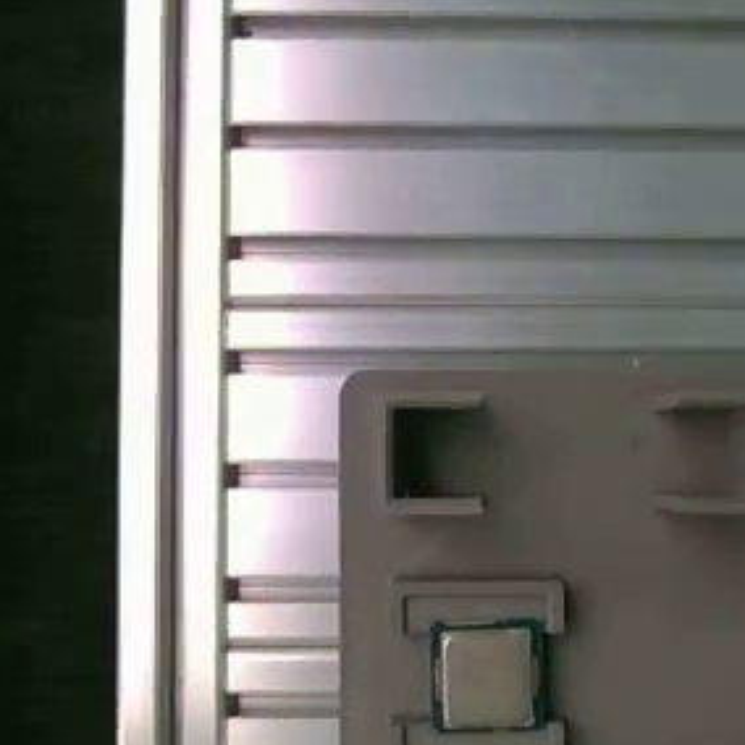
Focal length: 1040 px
Query: Tell me how wide the cpu is.
Result: Around 3.8 cm, I'd say.
Query: Give the depth of the cpu relative to the camera.
Result: Around 34.1 cm.
